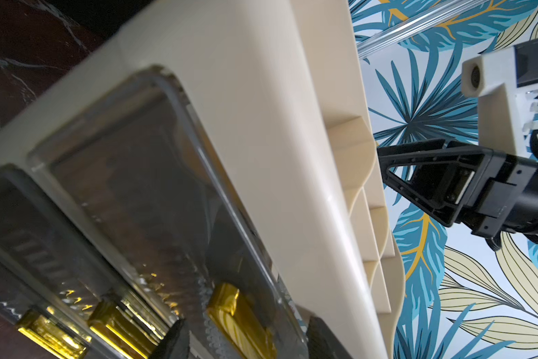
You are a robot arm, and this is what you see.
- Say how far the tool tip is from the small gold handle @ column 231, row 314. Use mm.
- About 9mm straight-line.
